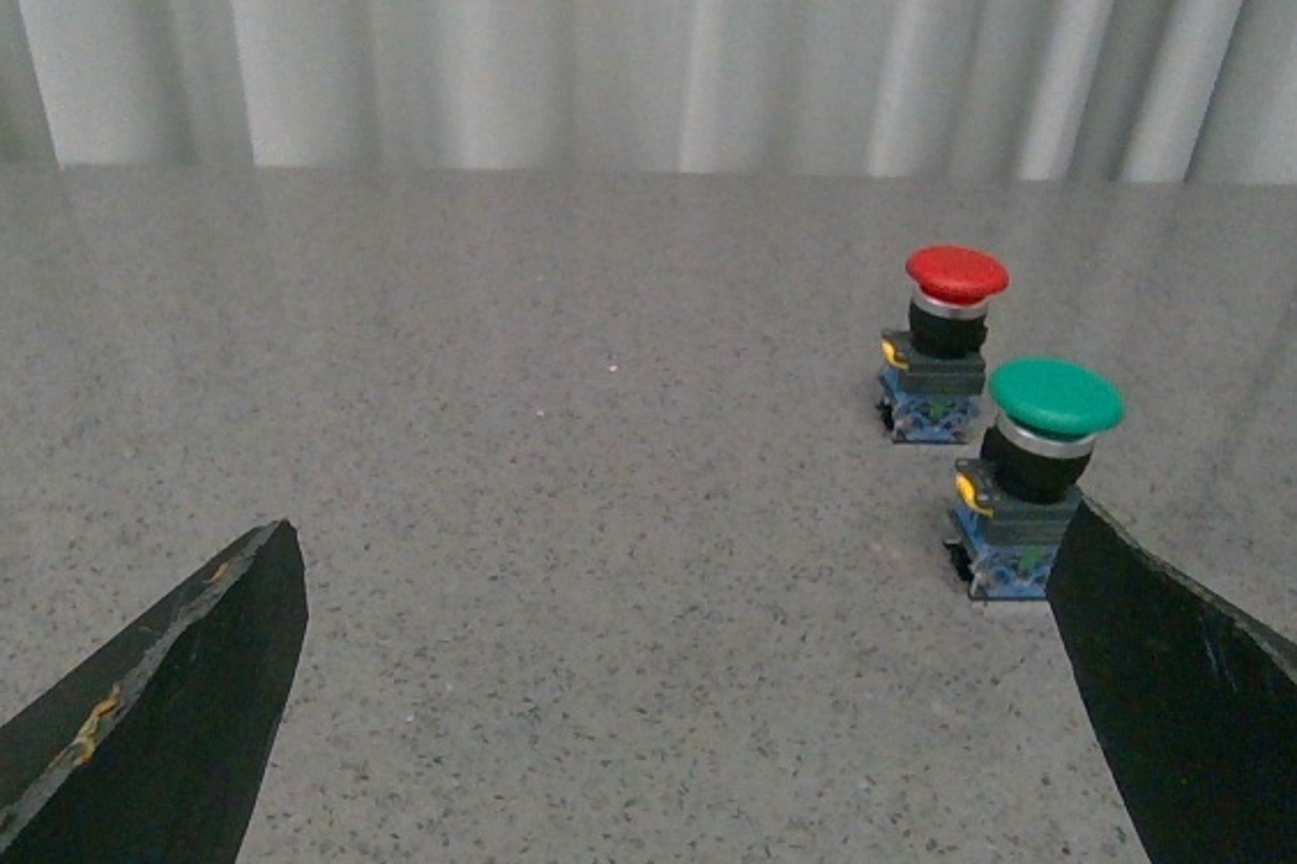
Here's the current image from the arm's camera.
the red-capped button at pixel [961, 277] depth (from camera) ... 34.7 cm
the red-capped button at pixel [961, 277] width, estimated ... 3.7 cm
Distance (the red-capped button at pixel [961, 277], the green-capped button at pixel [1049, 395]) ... 8.4 cm
